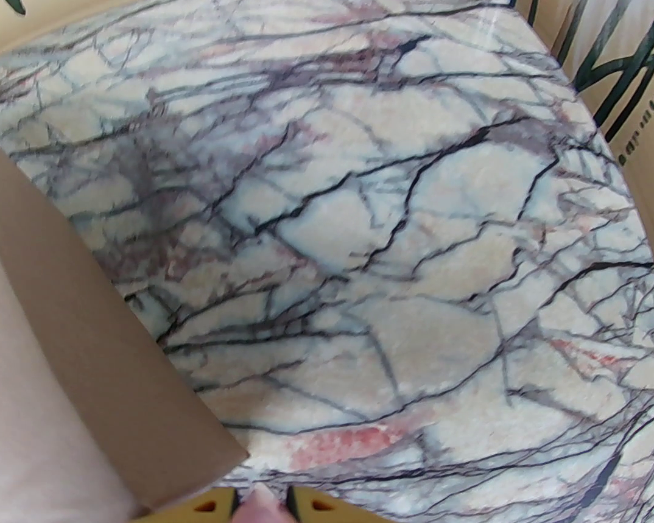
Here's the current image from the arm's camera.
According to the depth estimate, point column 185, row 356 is 24 cm from the camera.
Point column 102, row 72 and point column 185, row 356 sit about 30 cm from each other.
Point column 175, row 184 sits 28 cm from the camera.
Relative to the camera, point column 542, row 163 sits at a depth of 30 cm.
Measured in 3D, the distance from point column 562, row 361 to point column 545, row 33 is 43 cm.
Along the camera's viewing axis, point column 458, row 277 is 26 cm out.
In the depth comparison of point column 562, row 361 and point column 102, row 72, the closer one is point column 562, row 361.
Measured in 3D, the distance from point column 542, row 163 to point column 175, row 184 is 29 cm.
